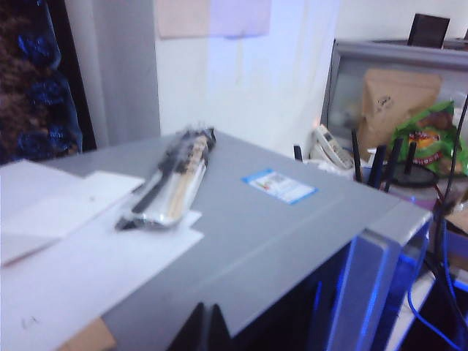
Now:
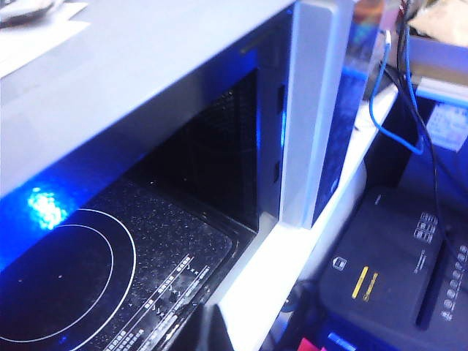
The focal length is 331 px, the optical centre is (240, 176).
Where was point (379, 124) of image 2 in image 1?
[417, 311]
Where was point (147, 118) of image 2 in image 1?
[241, 334]
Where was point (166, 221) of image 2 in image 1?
out of view
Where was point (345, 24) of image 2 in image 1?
[393, 258]
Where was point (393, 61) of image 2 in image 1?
[430, 248]
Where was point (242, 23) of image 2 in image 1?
[315, 256]
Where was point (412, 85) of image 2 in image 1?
[449, 275]
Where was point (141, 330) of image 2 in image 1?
out of view
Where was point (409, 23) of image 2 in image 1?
[446, 218]
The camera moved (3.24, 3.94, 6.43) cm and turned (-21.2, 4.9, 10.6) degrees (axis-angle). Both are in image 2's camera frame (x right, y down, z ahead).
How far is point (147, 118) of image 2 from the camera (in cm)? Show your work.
In image 1: (241, 334)
Lens distortion: small
With the camera's turn undone = (241, 334) rotated by (21.2, -4.9, -10.6) degrees = (229, 202)
Disparity in y = 202 - 118 = 84 px
Pixels from centre = 202 - 176 = 26 px
Depth = (focal length * move down - pixels from centre * move ahead) / disparity = (331 * 3.94 - 26 * 6.43) / 84 = (1304.14 - 167.18) / 84 = 1136.96 / 84 = 13.5 cm
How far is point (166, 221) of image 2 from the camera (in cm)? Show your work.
In image 1: out of view, so can't triangulate
Estimated depth ~ 35.1 cm
